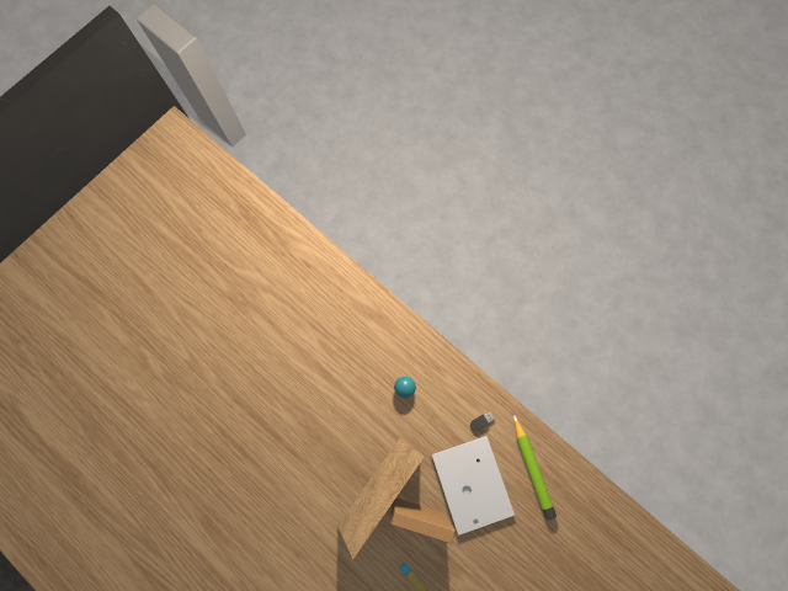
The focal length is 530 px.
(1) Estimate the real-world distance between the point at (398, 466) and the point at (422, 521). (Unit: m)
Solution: 0.10
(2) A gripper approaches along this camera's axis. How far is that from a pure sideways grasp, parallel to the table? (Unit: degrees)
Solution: 77
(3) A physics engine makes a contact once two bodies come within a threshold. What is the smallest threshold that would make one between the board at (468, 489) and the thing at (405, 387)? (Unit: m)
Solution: 0.09
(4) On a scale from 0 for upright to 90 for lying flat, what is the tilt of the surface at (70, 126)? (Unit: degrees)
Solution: 0
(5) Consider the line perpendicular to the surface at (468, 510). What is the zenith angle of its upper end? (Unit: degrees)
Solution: 0
